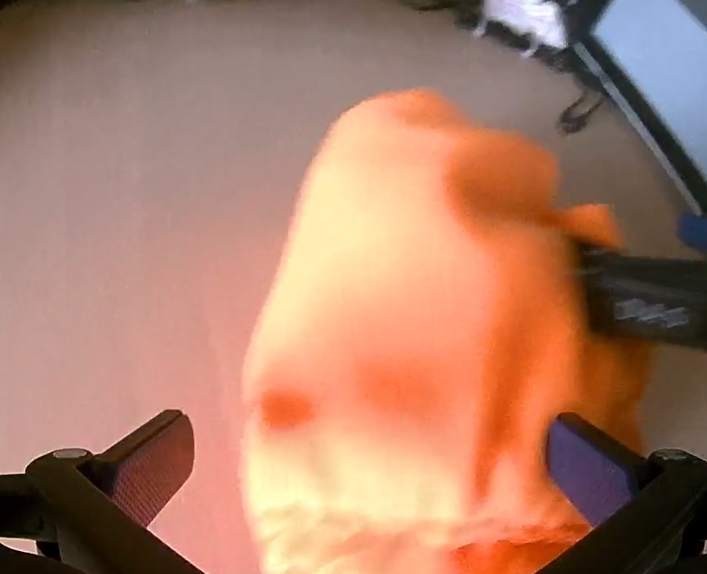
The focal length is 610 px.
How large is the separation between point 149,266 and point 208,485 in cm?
9.8

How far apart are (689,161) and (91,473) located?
0.459m

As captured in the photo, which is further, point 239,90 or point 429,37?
point 429,37

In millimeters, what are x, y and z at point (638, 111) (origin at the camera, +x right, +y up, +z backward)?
(234, 145, -452)

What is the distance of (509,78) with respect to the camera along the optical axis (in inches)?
17.94

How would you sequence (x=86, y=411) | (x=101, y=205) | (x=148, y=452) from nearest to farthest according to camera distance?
1. (x=148, y=452)
2. (x=86, y=411)
3. (x=101, y=205)

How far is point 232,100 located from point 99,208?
10.8 centimetres

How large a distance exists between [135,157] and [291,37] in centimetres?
15.9

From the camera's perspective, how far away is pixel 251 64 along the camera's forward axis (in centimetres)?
35.5

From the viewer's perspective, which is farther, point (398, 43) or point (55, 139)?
point (398, 43)

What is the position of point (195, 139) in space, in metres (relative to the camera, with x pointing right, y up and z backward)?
(-0.082, 0.076, -0.304)

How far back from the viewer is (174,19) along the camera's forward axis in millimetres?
354

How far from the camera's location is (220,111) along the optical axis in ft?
1.054

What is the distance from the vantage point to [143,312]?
0.240 meters

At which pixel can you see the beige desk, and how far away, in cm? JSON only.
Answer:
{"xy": [41, 264], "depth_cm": 23.4}

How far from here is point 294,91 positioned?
1.155 feet

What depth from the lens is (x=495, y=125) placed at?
0.408 m

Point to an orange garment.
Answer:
(431, 320)

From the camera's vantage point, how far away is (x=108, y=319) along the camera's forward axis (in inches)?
9.15
